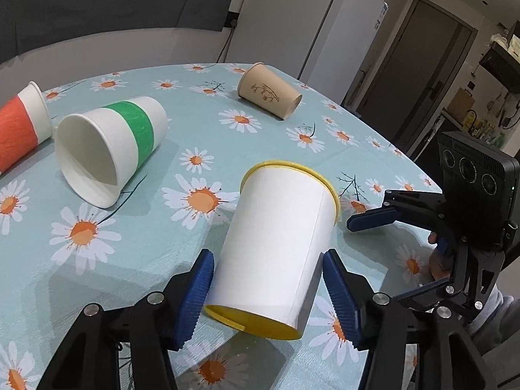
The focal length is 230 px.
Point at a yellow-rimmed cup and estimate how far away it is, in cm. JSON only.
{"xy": [268, 269], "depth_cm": 10.1}
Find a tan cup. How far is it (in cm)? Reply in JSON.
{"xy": [260, 85], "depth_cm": 31.8}
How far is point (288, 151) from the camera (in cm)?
29.0
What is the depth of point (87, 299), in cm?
10.1
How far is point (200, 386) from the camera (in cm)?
9.4
